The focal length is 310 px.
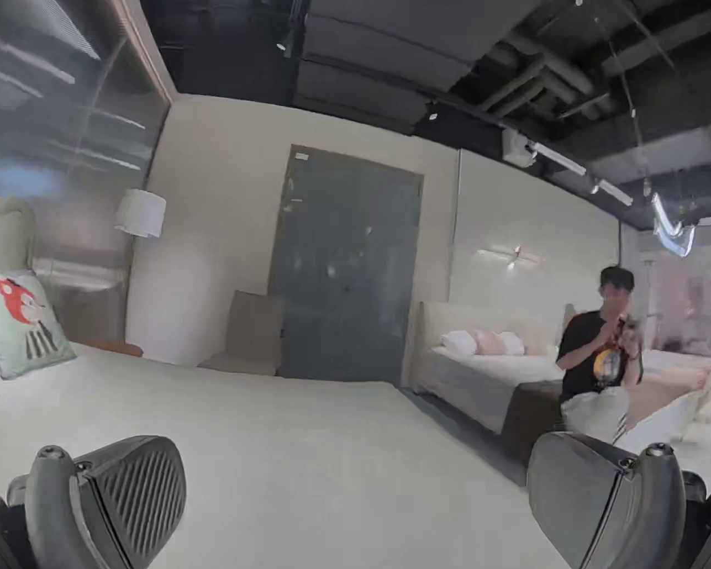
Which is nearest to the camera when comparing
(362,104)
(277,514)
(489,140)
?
(277,514)

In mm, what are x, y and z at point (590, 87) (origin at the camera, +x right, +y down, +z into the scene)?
(2659, -2242, 2423)

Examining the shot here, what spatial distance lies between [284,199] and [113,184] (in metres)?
1.577

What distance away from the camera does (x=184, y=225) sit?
263.8 centimetres

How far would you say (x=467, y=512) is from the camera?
504mm

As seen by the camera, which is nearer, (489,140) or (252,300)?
(252,300)

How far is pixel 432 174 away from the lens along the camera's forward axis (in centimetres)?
329.6

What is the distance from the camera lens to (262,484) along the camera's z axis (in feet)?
1.805

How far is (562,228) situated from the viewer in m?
3.806

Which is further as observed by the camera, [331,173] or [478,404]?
[331,173]

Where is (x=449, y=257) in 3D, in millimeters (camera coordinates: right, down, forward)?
(1035, -300, 3333)

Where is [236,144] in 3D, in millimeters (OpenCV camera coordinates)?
(-1179, -1384, 2775)

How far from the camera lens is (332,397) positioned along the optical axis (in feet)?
3.892

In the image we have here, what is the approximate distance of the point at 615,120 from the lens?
2.595 metres

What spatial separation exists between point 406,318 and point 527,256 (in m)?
1.863

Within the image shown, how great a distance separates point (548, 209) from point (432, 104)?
8.198ft

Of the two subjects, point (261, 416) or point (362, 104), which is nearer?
point (261, 416)

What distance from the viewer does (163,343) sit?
2.550 metres

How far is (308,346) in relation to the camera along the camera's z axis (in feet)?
9.685

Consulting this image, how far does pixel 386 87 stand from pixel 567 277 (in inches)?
137.42

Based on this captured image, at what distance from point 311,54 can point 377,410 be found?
257.8cm

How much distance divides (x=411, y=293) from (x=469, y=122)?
2307 mm

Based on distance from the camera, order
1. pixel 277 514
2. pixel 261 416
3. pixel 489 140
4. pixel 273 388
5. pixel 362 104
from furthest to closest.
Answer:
pixel 489 140 > pixel 362 104 > pixel 273 388 > pixel 261 416 > pixel 277 514
